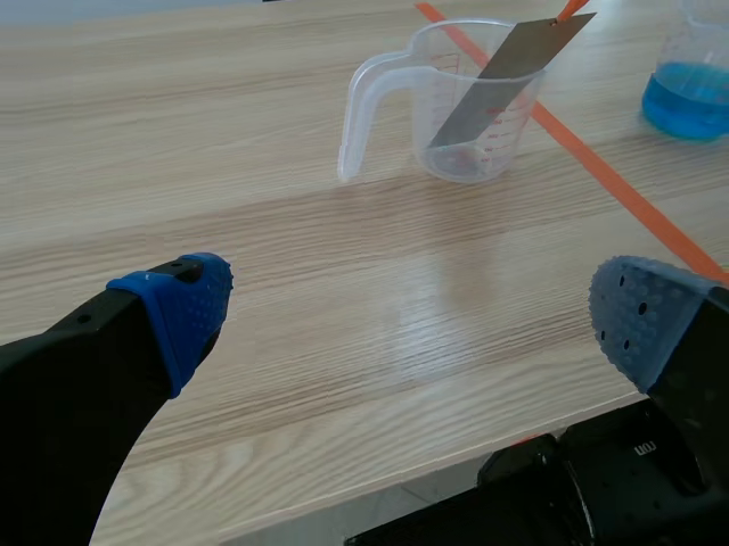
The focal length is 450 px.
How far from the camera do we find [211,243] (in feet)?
0.957

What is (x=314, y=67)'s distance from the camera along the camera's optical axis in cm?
45.6

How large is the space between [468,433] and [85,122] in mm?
401

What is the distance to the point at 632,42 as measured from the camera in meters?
0.509

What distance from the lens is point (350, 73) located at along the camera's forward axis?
450 mm

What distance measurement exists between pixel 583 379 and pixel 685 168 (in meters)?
0.232

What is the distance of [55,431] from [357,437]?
162 mm

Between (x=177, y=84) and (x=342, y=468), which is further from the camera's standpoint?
(x=177, y=84)

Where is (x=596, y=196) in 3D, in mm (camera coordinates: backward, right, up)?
(-329, 169, 63)

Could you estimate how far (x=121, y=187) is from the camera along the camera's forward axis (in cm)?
32.9

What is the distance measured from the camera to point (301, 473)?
20.0cm

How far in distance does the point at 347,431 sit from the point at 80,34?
0.557 m

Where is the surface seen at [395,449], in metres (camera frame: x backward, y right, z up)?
(-0.208, 0.013, -0.079)

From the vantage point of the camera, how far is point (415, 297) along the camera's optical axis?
26.6 centimetres

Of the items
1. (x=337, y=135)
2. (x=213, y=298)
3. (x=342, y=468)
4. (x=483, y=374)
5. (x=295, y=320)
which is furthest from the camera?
(x=337, y=135)

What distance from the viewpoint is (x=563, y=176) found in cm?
34.3

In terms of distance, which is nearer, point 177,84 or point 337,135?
point 337,135

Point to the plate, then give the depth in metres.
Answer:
(507, 72), 0.257 metres
